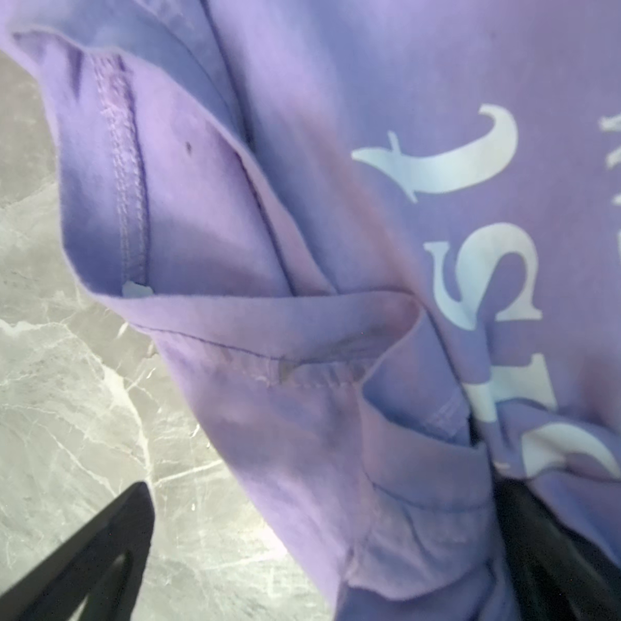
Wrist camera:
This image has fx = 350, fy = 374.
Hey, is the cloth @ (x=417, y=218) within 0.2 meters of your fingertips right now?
yes
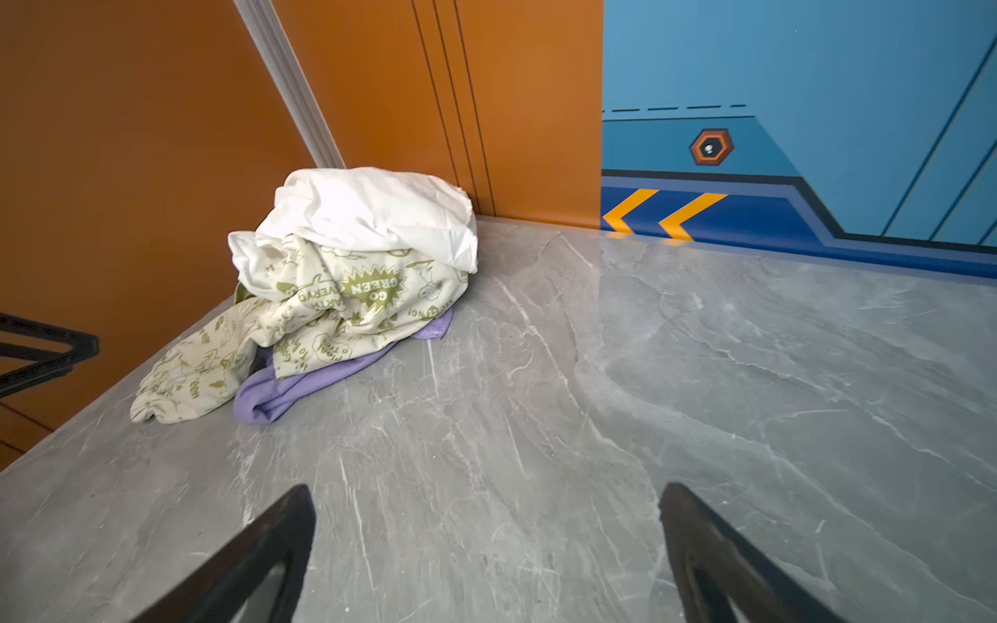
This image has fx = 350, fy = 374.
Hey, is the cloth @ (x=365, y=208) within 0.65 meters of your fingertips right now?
yes
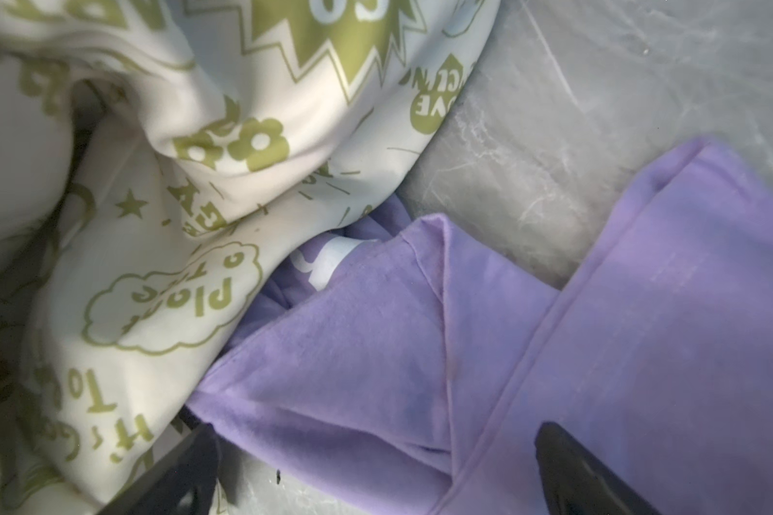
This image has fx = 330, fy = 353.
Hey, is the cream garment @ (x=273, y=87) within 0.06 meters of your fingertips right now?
no
